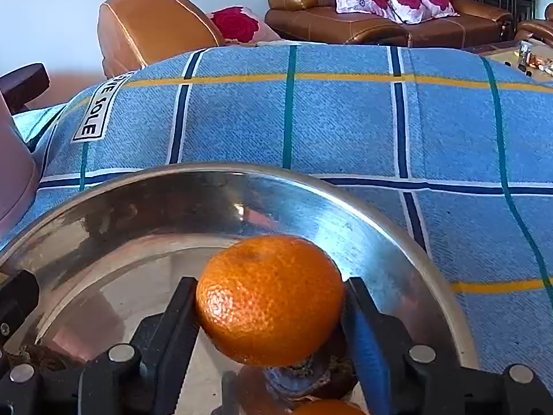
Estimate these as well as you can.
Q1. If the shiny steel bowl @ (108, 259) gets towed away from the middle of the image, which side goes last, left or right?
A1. Right.

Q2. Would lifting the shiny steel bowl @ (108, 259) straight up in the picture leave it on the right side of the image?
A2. No.

